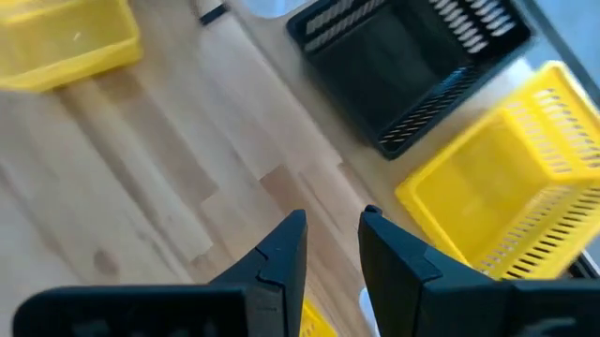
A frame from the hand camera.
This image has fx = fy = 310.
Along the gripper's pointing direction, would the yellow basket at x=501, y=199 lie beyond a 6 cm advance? Yep.
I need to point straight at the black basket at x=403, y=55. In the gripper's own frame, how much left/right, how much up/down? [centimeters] 7.4 cm right and 5.6 cm up.
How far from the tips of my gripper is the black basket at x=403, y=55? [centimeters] 20.9 cm.
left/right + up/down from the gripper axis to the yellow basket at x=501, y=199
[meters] 0.156 m right and 0.059 m down.
